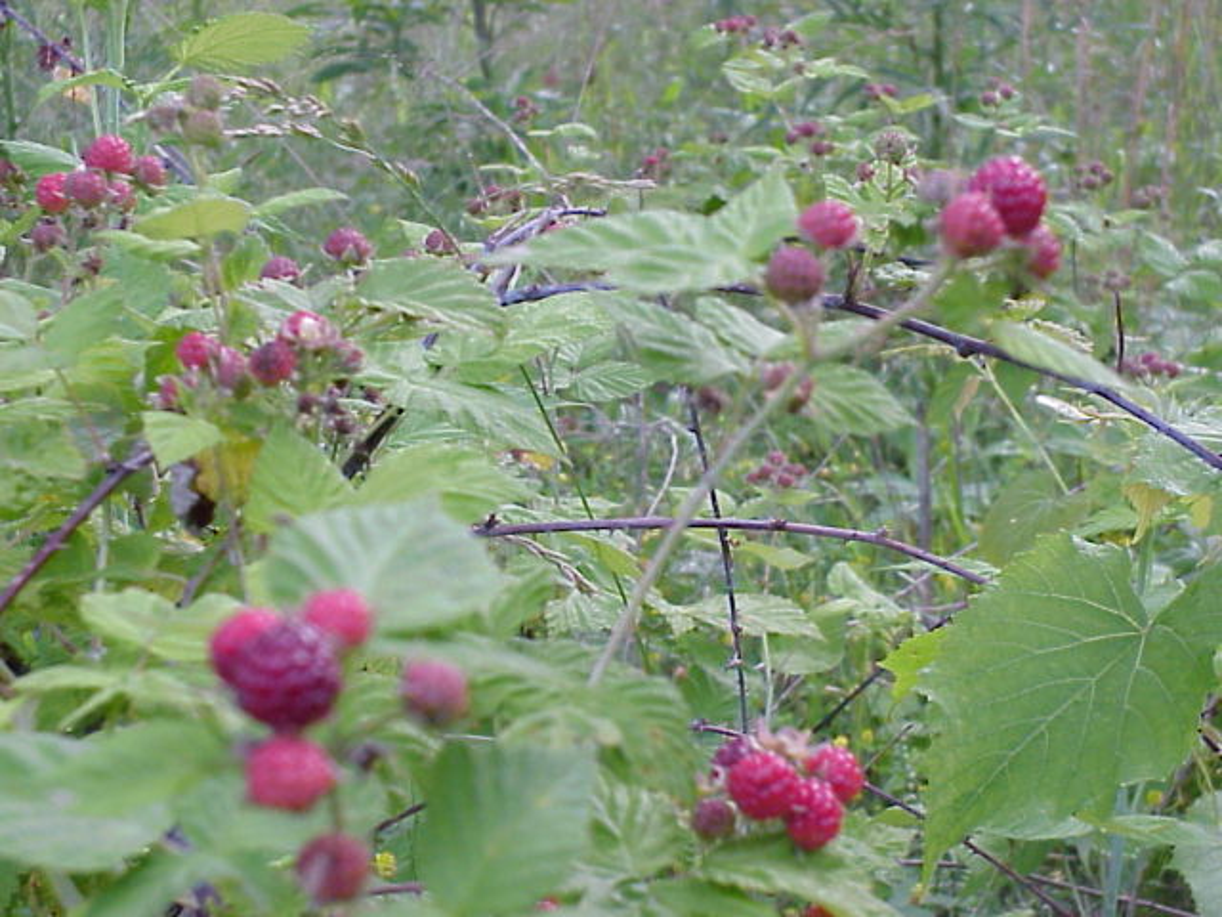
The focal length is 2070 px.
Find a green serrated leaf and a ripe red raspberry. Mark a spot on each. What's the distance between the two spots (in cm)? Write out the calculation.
Green serrated leaf: at (384, 564), depth ≈ 24.8 cm
Ripe red raspberry: at (287, 675), depth ≈ 23.1 cm
Gap across the image ≈ 1.5 cm
Depth gap = 24.8 − 23.1 = 1.7 cm
Distance = √(gap across the image² + depth gap²) = √(1.5² + 1.7²) = 2.3 cm
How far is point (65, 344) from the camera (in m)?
0.352
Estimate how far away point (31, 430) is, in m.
0.360
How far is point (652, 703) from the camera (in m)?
0.292
